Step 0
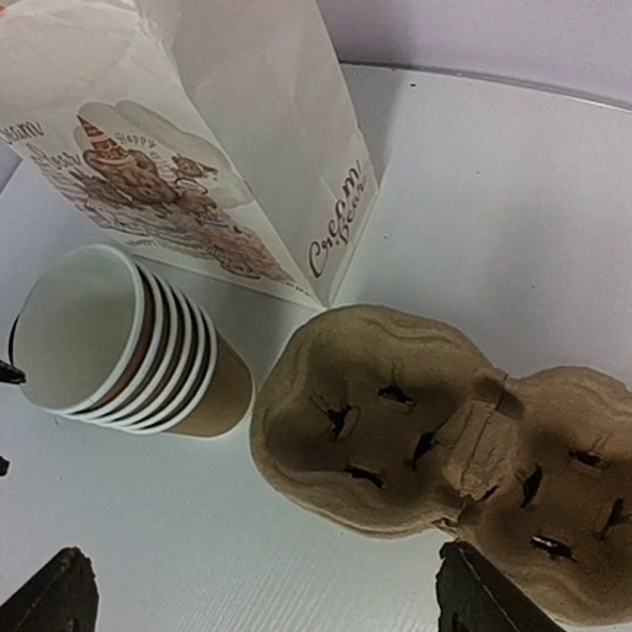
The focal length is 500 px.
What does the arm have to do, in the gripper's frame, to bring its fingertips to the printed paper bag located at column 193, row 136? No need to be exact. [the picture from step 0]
To get to the printed paper bag located at column 193, row 136: 3cm left, 7cm up and 17cm forward.
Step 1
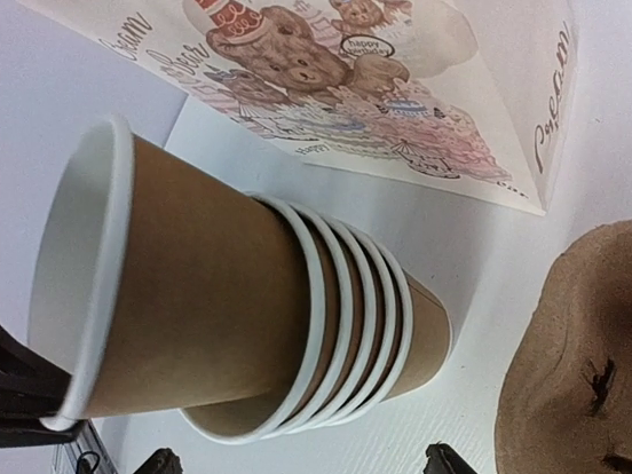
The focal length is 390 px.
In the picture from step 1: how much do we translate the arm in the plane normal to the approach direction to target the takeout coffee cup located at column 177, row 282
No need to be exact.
About 3cm left and 5cm up.
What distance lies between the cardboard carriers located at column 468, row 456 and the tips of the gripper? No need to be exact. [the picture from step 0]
12cm away.
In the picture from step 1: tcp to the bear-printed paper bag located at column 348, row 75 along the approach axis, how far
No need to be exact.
Estimated 10cm.
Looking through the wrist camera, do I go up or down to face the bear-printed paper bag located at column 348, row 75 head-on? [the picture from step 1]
Up, as the camera sees it.
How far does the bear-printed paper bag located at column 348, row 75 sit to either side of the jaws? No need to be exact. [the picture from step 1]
Probably 2cm right.
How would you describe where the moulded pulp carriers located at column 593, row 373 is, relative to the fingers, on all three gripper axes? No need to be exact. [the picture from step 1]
10cm right, 1cm up and 2cm forward, relative to the hand.
